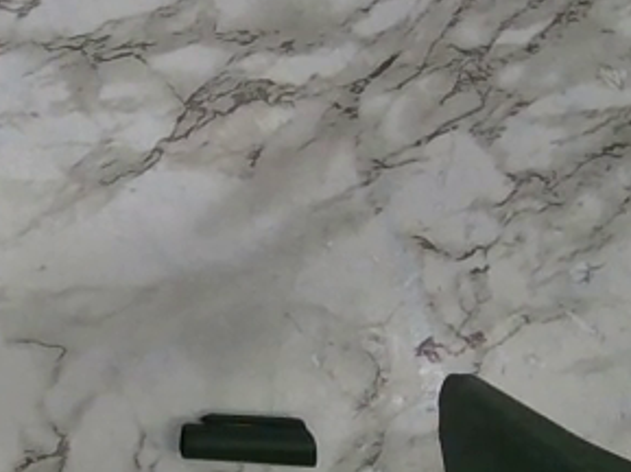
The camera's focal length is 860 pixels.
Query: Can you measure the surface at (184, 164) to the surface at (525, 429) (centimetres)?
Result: about 17 centimetres
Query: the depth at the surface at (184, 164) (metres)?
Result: about 0.26 metres
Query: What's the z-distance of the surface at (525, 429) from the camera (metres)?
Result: about 0.12 metres
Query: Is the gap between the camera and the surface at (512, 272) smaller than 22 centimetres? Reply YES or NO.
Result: NO
